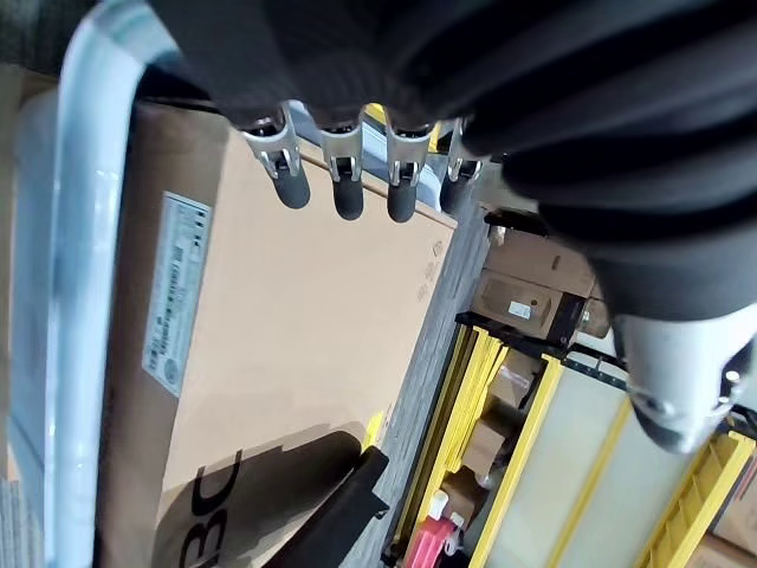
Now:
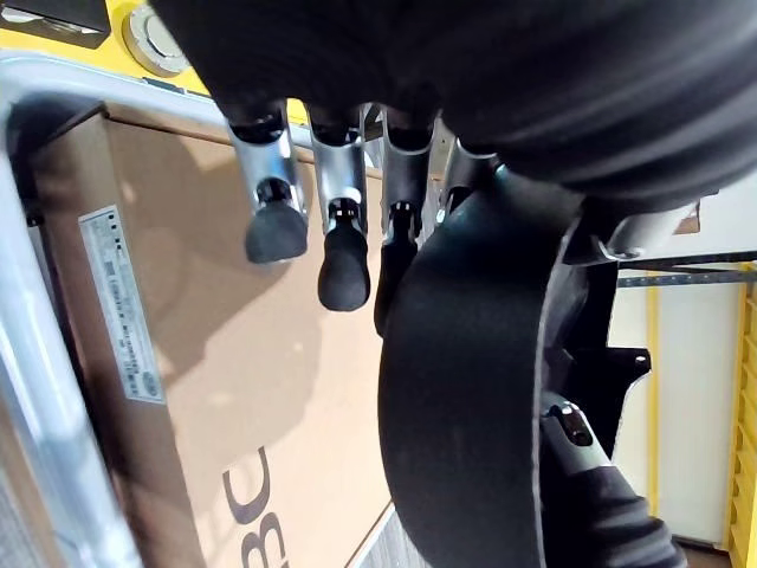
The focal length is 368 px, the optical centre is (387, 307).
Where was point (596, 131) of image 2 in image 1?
on the gripper
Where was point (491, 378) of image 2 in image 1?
moved
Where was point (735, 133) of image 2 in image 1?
on the gripper
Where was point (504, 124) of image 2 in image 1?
on the gripper
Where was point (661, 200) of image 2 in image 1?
on the gripper
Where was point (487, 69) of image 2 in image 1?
on the gripper
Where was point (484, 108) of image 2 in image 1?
on the gripper
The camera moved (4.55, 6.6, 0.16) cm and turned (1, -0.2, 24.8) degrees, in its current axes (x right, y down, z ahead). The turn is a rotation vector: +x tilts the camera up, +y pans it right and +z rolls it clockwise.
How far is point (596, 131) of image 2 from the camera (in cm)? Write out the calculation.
In image 1: it moves with the camera, so can't triangulate
Estimated depth ≈ 5.3 cm
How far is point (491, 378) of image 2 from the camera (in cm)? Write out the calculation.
In image 1: it moved, so can't triangulate
Estimated depth ≈ 8.7 cm
